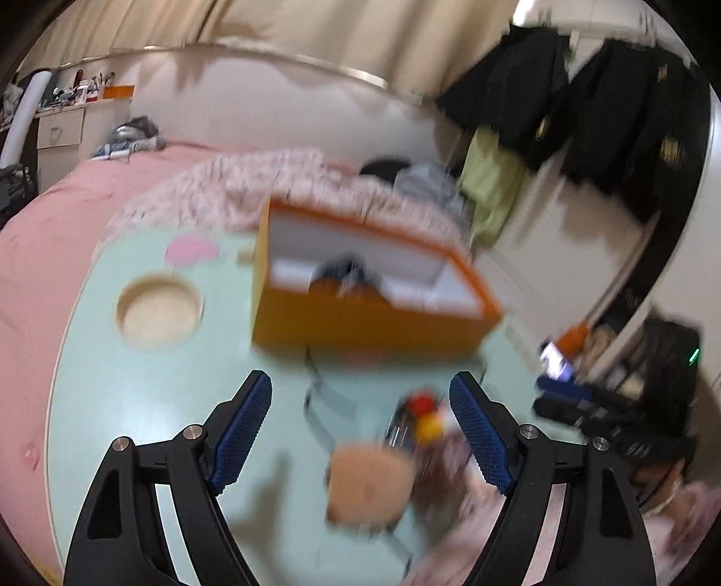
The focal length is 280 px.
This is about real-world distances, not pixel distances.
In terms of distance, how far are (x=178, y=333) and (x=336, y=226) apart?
18.1 cm

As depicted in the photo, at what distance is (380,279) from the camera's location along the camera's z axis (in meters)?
0.335

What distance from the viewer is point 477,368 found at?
0.952 ft

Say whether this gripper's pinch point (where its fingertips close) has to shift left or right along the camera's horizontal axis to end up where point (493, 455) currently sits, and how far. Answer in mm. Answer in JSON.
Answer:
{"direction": "right", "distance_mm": 41}

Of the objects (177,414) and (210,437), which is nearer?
(210,437)

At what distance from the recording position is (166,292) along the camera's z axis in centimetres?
20.0

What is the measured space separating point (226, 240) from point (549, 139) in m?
0.969

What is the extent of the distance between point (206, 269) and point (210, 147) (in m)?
1.291

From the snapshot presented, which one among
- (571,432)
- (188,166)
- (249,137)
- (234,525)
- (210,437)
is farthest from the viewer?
(249,137)

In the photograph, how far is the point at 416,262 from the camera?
1.098ft

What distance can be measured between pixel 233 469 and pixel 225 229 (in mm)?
600

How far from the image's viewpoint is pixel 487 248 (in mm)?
1105

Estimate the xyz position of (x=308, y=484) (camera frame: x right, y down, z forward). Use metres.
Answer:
(-0.030, 0.109, 0.138)

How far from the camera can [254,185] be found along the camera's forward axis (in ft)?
2.154

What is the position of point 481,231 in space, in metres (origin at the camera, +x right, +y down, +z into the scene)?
(0.513, -0.293, 1.058)

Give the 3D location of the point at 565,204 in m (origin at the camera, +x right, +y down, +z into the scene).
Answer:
(0.740, -0.349, 0.743)

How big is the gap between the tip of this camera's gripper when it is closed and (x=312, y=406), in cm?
7.0

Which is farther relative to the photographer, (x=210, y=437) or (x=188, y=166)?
(x=188, y=166)

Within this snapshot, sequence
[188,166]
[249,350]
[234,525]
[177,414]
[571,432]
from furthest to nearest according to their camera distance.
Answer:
[188,166], [571,432], [249,350], [177,414], [234,525]

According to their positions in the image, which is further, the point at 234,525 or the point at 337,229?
the point at 337,229

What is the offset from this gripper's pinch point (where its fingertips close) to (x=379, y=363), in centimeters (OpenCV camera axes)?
(1.8, 1.8, 10.6)

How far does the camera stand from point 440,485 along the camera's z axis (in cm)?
13.6

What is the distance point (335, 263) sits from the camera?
25.6 centimetres

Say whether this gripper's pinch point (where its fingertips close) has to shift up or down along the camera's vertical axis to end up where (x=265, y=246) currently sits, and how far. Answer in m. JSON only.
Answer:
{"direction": "up", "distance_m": 0.073}

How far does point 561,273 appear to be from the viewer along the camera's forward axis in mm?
761

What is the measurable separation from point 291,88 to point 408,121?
2.057 ft

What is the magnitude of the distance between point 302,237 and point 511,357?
312mm
